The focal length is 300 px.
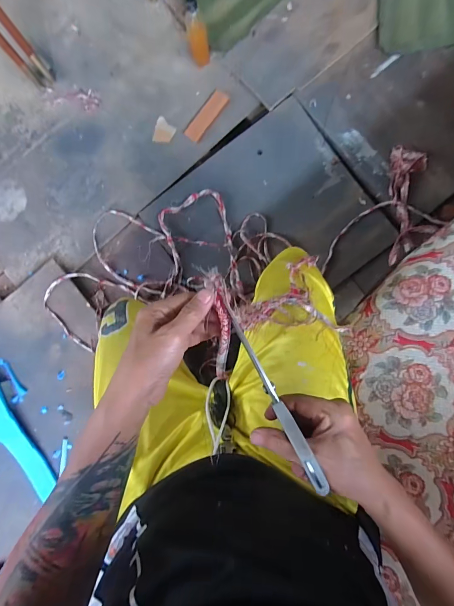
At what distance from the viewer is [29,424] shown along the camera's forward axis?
956 mm

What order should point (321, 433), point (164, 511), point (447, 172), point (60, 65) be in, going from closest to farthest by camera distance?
1. point (321, 433)
2. point (164, 511)
3. point (447, 172)
4. point (60, 65)

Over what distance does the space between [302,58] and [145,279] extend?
86.1 cm

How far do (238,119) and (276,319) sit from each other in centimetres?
81.7

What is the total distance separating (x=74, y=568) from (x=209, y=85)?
1.204 m

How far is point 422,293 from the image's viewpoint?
47.9cm

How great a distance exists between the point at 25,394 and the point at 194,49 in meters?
1.183

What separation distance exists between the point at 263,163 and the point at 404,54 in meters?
0.559

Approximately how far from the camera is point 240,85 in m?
0.982

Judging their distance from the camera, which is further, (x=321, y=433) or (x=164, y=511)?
(x=164, y=511)

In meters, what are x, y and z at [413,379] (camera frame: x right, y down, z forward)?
(0.279, 0.114, 0.455)

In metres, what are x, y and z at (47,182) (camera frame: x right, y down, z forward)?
(-0.597, -0.403, 1.011)

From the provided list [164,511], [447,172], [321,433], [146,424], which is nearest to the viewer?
[321,433]

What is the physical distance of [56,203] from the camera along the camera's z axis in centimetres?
100.5

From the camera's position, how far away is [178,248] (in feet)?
3.126

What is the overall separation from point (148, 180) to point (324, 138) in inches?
22.62

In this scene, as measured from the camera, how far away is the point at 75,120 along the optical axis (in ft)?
3.365

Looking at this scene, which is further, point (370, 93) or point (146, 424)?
point (370, 93)

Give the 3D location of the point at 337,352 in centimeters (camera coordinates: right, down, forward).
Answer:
(15.8, 7.2, 43.4)

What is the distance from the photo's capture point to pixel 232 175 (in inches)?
37.95

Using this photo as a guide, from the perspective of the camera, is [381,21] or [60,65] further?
[60,65]

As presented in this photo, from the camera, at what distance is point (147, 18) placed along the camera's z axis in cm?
105.3

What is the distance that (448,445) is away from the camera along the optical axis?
17.08 inches
